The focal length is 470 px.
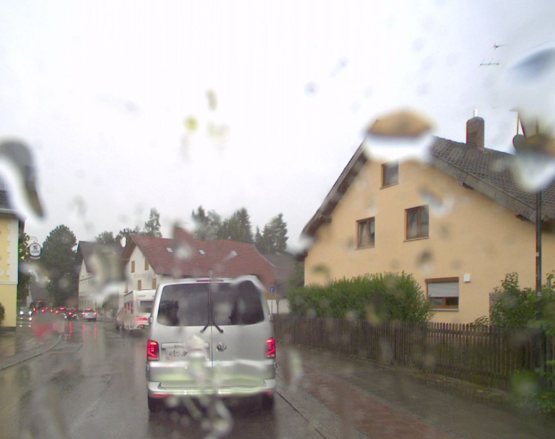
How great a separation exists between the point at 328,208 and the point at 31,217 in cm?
1677

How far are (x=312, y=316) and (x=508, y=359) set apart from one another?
8611 millimetres

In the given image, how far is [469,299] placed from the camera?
16.3 meters

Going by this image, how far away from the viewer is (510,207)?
50.9ft

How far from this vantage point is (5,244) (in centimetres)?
2445

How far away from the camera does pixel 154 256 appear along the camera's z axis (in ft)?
156

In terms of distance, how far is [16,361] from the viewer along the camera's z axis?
13.3m

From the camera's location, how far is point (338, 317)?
14.2 meters

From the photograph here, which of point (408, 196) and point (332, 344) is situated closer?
point (332, 344)

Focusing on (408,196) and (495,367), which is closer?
(495,367)

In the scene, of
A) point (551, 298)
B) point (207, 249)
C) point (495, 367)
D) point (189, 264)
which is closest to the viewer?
point (551, 298)

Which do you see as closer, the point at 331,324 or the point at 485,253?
the point at 331,324

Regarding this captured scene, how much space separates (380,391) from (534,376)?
2.15 metres

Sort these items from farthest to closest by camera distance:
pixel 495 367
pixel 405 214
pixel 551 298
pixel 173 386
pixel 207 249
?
pixel 207 249, pixel 405 214, pixel 495 367, pixel 551 298, pixel 173 386

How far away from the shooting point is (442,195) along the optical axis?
17.8m

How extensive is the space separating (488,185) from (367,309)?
241 inches

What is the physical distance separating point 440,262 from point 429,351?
8.18 meters

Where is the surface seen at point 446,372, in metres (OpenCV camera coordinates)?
(3.19, 2.94, 9.32)

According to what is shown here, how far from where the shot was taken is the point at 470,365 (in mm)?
8430

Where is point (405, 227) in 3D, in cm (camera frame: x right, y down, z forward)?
(463, 44, 1897)

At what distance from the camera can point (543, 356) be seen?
22.3 ft

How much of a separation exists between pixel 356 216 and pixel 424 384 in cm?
1295

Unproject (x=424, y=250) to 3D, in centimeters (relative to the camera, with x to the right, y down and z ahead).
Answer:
(511, 124, 1807)
